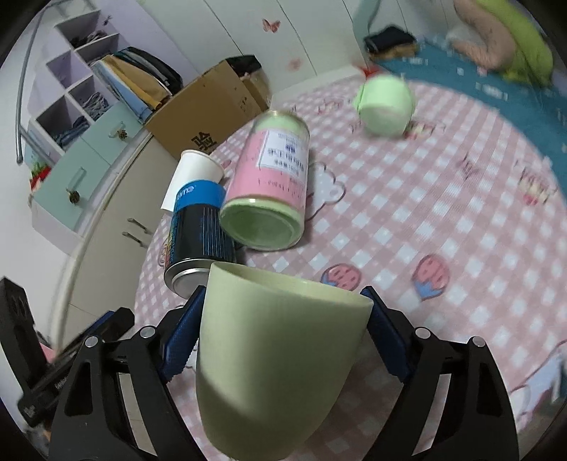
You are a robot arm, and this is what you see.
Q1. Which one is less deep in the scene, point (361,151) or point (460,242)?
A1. Point (460,242).

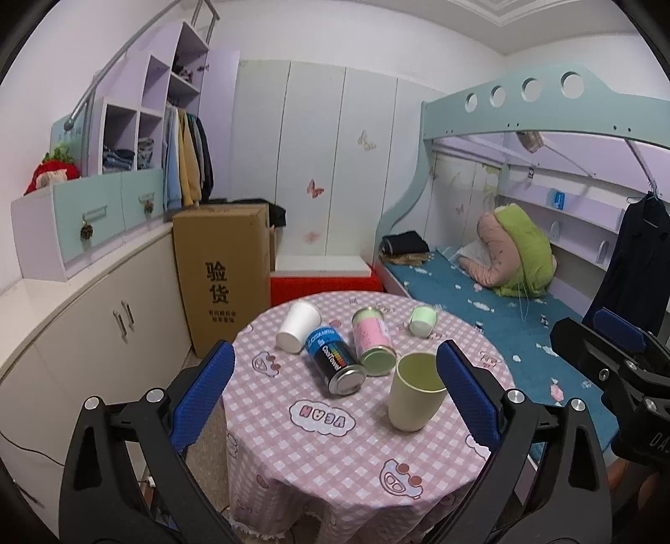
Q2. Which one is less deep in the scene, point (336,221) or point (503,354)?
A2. Point (503,354).

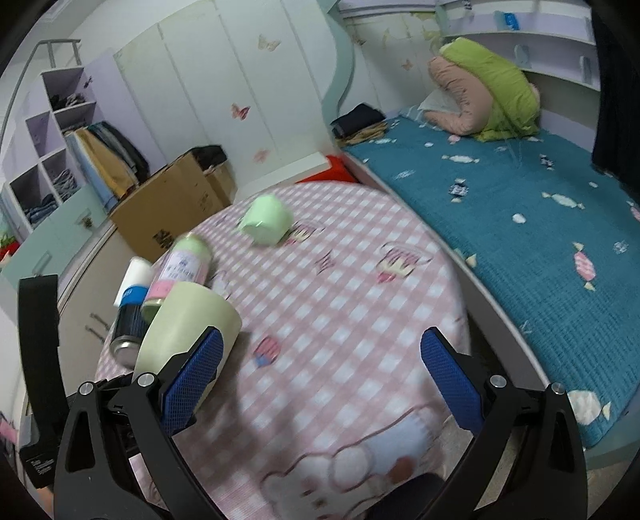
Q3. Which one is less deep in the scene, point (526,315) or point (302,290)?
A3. Point (302,290).

